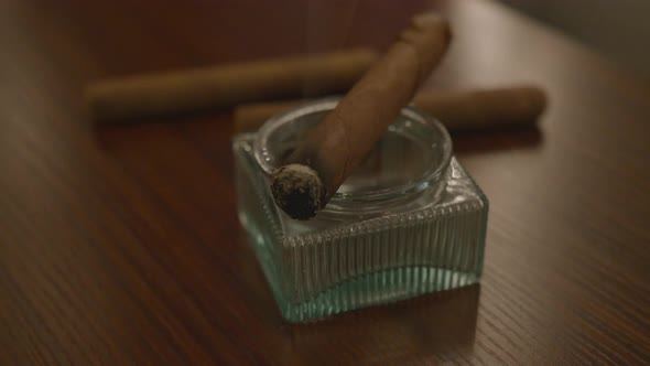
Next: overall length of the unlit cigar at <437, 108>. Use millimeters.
131 mm.
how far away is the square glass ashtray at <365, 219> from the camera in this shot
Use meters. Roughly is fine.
0.43 m.
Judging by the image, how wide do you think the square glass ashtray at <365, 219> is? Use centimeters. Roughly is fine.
7 cm.
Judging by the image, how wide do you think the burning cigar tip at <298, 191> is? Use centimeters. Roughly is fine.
2 cm.
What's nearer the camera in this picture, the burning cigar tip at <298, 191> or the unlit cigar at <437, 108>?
The burning cigar tip.
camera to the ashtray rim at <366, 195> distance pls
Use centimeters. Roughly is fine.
43 cm.
